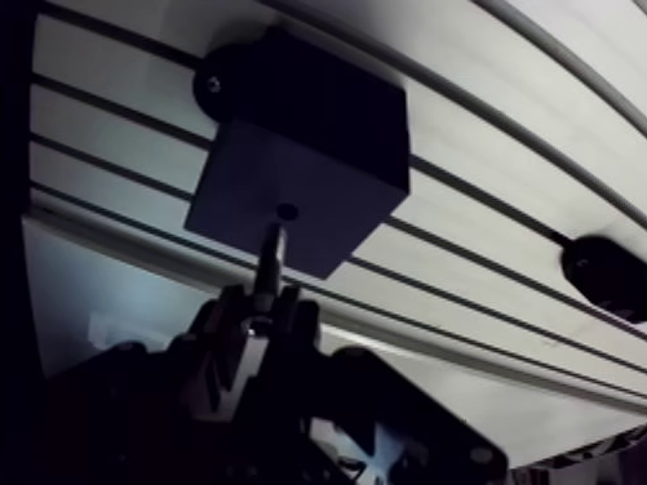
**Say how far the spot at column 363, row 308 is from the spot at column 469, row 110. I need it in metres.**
0.208

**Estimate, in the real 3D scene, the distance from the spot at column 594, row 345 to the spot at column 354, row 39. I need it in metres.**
0.375

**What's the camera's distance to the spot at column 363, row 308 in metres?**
0.403

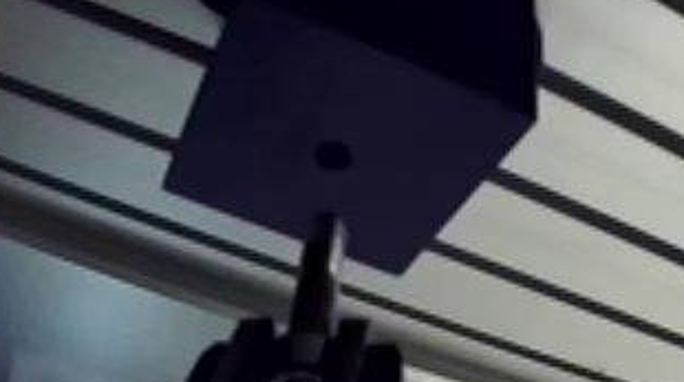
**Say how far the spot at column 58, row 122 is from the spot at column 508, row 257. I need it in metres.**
0.191

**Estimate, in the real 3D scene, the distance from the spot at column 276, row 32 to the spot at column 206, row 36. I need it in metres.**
0.102

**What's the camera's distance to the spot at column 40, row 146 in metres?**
0.335

